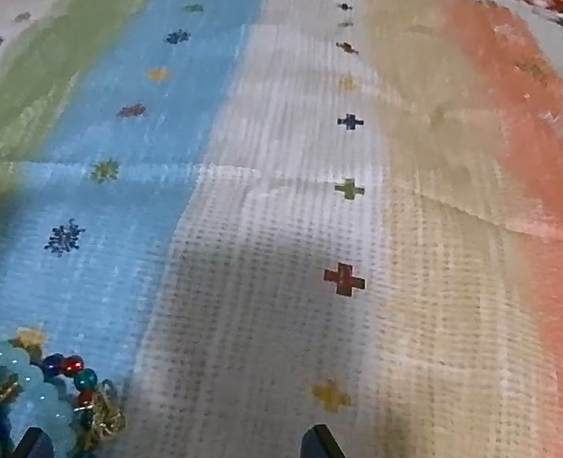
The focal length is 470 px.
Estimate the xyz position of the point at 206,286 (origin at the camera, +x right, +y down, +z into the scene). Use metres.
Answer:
(-0.034, 0.026, 0.211)

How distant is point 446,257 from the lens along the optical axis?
23.1 cm

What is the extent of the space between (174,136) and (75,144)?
6.4 cm

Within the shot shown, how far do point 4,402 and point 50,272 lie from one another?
0.232ft

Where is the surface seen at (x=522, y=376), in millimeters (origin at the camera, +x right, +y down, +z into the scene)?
(117, 62, 194)

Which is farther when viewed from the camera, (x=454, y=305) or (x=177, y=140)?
(x=177, y=140)

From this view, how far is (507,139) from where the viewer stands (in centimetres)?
30.9

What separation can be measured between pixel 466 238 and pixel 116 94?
24.7 centimetres

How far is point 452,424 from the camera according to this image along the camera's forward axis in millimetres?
177

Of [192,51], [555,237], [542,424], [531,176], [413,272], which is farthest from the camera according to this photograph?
[192,51]

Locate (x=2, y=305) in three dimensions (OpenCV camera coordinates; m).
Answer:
(-0.136, 0.034, 0.199)

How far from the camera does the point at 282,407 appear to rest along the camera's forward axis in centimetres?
17.8

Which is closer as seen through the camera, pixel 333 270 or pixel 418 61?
pixel 333 270

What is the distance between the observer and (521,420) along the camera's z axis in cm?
18.1

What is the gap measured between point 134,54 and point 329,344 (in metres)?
0.28

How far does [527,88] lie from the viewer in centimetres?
36.9

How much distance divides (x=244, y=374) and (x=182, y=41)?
0.952 ft

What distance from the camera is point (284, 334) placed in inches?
7.81

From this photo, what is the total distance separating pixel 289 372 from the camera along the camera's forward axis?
0.19m

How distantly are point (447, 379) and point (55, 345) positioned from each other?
0.18 meters

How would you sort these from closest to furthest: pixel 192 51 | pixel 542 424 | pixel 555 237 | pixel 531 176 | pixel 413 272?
pixel 542 424
pixel 413 272
pixel 555 237
pixel 531 176
pixel 192 51

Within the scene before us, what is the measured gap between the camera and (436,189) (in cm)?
26.3
